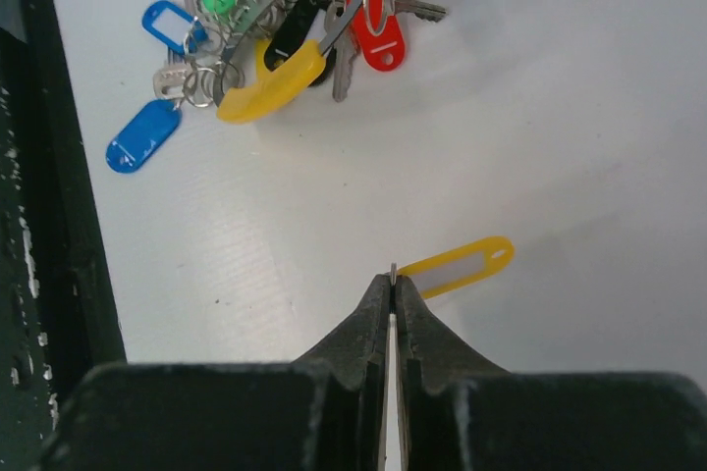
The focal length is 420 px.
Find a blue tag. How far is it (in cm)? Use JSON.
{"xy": [155, 122], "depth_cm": 23.2}
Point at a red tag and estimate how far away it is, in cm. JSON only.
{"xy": [383, 48], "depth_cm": 21.4}
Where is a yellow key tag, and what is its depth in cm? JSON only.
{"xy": [426, 270], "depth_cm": 15.9}
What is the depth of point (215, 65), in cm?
23.5
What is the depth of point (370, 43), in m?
0.212
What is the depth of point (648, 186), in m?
0.193
